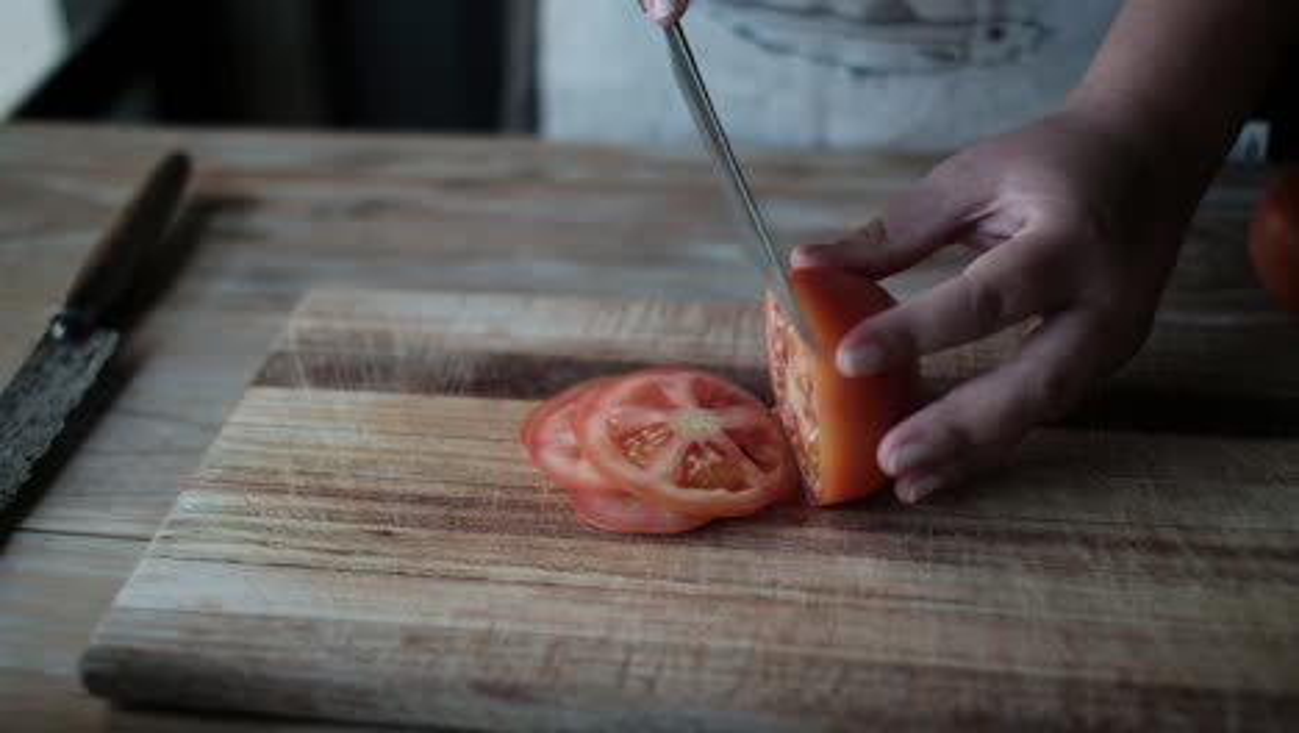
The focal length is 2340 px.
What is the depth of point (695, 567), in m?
0.69
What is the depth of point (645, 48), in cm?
92.8
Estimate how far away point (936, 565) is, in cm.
69.3
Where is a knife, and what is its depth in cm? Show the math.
Location: (734, 176)
Edges: (667, 29), (814, 351)
Apparent span = √((814 − 667)² + (351 − 29)²) = 354 px
Real span ≈ 10.5 cm
Depth = focal length × real span ÷ apparent span = 2340 × 10.5 ÷ 354 = 69.4 cm
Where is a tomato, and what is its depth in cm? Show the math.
Location: (828, 395)
Edges: (820, 267), (847, 501)
Apparent span = √((847 − 820)² + (501 − 267)²) = 236 px
Real span ≈ 7.0 cm
Depth = focal length × real span ÷ apparent span = 2340 × 7.0 ÷ 236 = 69.4 cm
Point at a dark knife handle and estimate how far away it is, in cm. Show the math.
Location: (123, 248)
Edges: (62, 337), (187, 156)
Apparent span = √((187 − 62)² + (337 − 156)²) = 220 px
Real span ≈ 8.0 cm
Depth = focal length × real span ÷ apparent span = 2340 × 8.0 ÷ 220 = 85.1 cm
